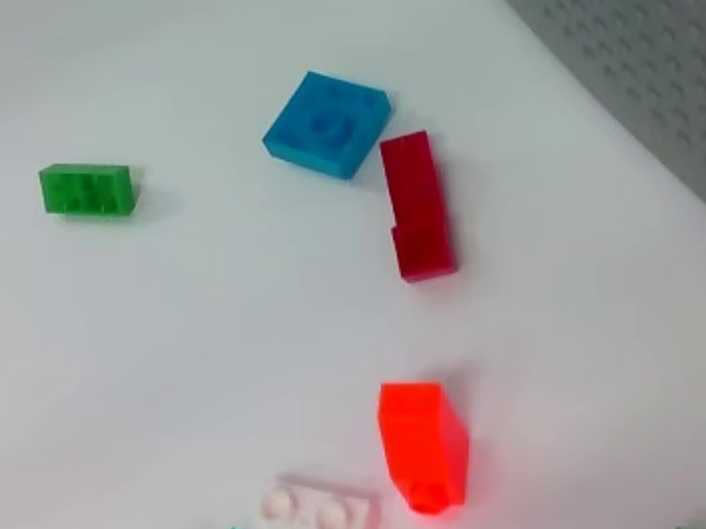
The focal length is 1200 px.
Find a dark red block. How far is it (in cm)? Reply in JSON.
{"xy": [417, 206], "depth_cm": 36.7}
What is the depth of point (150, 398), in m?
0.37
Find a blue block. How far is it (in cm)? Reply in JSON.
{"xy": [326, 122], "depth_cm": 40.0}
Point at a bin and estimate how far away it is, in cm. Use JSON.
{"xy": [689, 2], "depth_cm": 26.5}
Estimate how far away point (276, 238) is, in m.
0.39
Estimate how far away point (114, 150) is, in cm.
44.0
